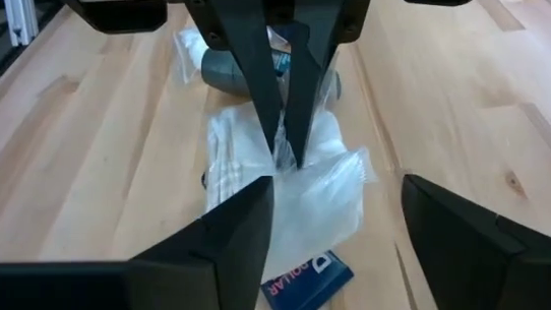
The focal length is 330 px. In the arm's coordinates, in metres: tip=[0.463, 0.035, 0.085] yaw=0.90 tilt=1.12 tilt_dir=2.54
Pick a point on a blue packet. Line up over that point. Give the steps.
Blue packet: pixel (307, 284)
Going straight down, the gripper lands at: (347, 206)
Gap right in the image: about -0.026 m
Gap up in the image: about 0.004 m
Image right, in the arm's axes = (cos(yaw), sin(yaw)) = (cos(0.90), sin(0.90)) = (0.622, 0.783)
Image up, in the arm's axes = (-sin(yaw), cos(yaw)) = (-0.783, 0.622)
Move = gap right * image right + gap up * image up = -0.026 * (0.622, 0.783) + 0.004 * (-0.783, 0.622) = (-0.019, -0.018) m
Goal = tip + move = (0.463, 0.035) + (-0.019, -0.018) = (0.444, 0.017) m
Distance to move = sqrt((-0.019)^2 + (-0.018)^2) = 0.026 m
Lined up before the move (within 0.02 m)? 0.026 >= 0.02, so no
